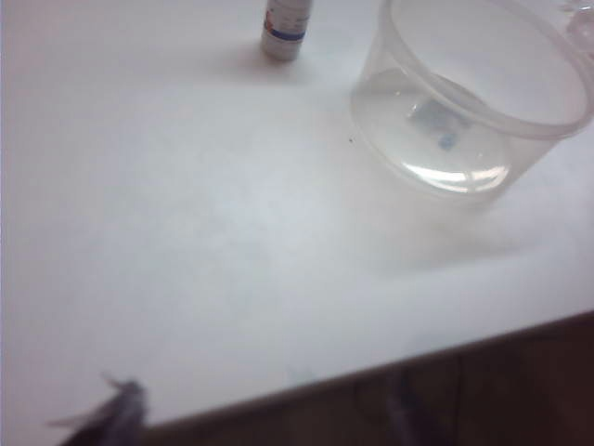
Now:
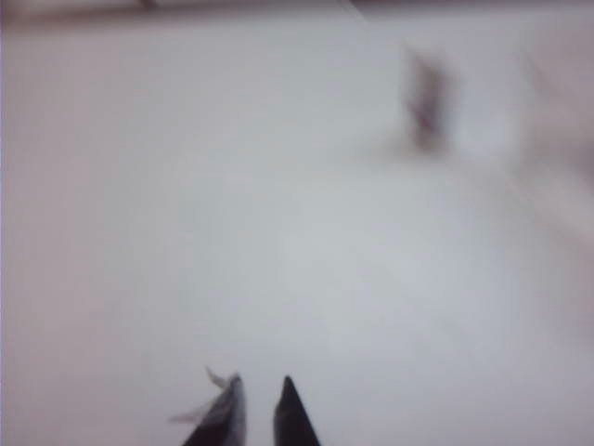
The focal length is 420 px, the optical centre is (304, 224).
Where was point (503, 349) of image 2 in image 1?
[304, 276]
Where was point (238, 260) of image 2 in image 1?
[27, 172]
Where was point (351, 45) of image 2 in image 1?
out of view
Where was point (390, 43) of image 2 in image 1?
out of view
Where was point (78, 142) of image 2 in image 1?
out of view
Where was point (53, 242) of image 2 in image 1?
out of view
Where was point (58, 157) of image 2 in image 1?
out of view
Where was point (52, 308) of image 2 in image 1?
out of view
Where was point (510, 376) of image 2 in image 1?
[305, 301]
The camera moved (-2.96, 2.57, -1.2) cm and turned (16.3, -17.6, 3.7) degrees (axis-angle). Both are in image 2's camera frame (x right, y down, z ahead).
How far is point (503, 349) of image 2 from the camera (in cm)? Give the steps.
Match in image 1: (304, 276)
Lens distortion: small
Corrected for the turn = (304, 276) rotated by (-16.3, 17.6, -3.7) degrees = (452, 408)
Shift in y = 408 - 349 = 59 px
Pixels from centre = 408 - 224 = 184 px
Depth = (focal length * move down - pixels from centre * move ahead) / shift = (420 * 2.57 - 184 * (-1.2)) / 59 = (1079.4 - (-220.8)) / 59 = 1300.2 / 59 = 22.0 cm
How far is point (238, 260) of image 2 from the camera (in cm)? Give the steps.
Match in image 1: (27, 172)
Lens distortion: small
Corrected for the turn = (27, 172) rotated by (-16.3, 17.6, -3.7) degrees = (185, 304)
Shift in x = 185 - 238 = -53 px
Pixels from centre = 185 - 304 = -119 px
Depth = (focal length * move right - pixels from centre * move ahead) / shift = (420 * (-2.96) - (-119) * (-1.2)) / (-53) = (-1243.2 - 142.8) / (-53) = -1386 / (-53) = 26.2 cm
